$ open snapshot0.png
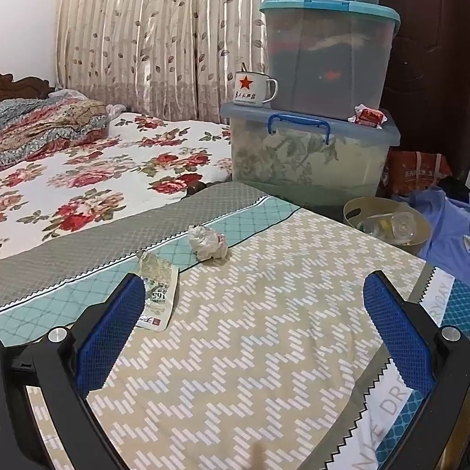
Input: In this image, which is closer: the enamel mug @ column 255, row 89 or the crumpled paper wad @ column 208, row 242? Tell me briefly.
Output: The crumpled paper wad sits closer.
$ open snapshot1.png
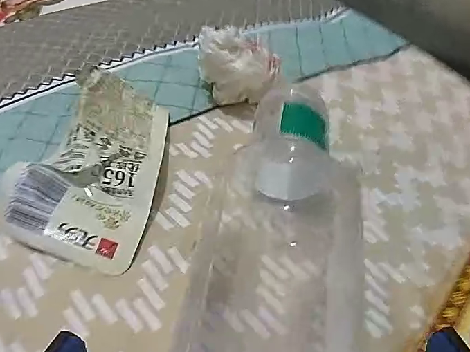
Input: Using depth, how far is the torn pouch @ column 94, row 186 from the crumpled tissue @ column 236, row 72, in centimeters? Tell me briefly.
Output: Looks like 11.1 cm.
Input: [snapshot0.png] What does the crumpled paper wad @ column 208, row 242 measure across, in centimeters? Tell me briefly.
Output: Roughly 5.4 cm.
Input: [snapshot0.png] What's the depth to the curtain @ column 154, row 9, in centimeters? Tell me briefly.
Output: 129.6 cm, roughly.
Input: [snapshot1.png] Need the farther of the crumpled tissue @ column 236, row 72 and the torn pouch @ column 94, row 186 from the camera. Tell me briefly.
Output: The crumpled tissue is deeper.
